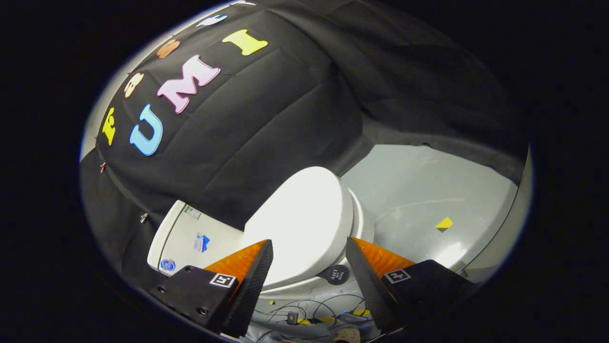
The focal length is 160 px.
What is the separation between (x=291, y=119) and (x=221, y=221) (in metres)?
0.900

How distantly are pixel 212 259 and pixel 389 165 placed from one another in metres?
0.891

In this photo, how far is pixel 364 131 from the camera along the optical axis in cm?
100.1

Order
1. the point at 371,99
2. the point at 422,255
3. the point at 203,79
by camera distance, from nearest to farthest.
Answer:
the point at 422,255
the point at 203,79
the point at 371,99

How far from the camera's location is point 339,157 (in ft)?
3.356

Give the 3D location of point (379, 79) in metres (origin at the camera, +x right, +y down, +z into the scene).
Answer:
(0.364, -0.579, 0.589)

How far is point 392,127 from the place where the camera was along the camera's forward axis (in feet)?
2.655

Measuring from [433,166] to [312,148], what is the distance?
2.210 ft

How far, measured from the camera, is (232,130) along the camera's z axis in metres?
0.724

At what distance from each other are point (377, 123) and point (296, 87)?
0.567m

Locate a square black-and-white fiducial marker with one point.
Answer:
(222, 279)

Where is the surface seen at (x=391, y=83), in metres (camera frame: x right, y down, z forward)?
(0.411, -0.535, 0.553)

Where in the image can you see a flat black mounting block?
(192, 291)

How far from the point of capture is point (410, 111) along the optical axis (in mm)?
599

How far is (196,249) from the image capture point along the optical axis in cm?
35.4

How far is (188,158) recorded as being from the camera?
688 mm

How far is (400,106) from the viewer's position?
63.5 centimetres

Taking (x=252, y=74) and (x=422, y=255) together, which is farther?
(x=252, y=74)

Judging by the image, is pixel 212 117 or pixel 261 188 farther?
pixel 261 188
